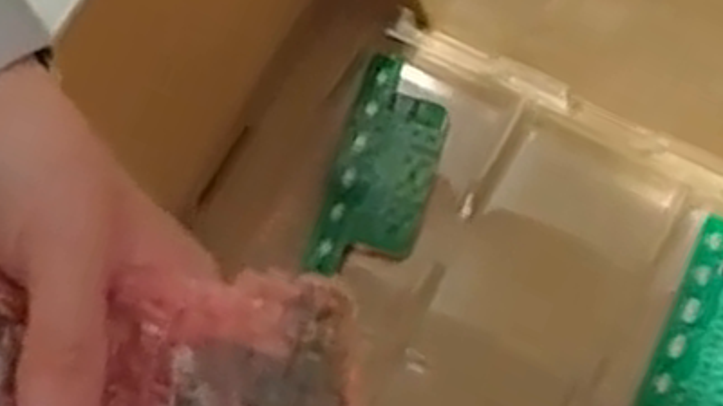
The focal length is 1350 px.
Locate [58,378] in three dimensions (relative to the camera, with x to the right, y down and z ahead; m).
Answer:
(-0.068, 0.040, 0.307)

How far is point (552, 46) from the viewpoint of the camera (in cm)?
74.8

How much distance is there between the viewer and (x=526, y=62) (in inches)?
30.13

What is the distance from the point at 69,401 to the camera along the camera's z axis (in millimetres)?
307

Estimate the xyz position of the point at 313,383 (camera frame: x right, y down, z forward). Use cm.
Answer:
(-1.2, 4.6, 34.5)

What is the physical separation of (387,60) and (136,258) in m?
0.457

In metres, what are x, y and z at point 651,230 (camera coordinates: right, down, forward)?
(0.192, 0.018, 0.892)

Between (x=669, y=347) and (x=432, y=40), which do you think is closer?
(x=669, y=347)

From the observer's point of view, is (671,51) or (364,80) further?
(364,80)

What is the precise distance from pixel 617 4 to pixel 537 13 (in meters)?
0.059

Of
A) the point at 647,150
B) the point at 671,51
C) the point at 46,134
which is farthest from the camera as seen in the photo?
the point at 647,150

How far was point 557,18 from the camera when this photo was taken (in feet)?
2.373

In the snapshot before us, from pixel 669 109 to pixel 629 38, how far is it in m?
0.058

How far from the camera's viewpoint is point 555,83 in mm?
769

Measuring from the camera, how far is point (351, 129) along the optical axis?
76.8 cm

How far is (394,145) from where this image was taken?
760 mm

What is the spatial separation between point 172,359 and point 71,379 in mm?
25

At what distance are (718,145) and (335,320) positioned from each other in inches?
17.45

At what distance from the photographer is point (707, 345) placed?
0.705m

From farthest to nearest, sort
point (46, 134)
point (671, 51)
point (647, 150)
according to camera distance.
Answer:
point (647, 150) → point (671, 51) → point (46, 134)

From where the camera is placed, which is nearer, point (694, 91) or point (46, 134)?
point (46, 134)

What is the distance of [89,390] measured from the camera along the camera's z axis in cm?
30.9

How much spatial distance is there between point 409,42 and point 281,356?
460 millimetres
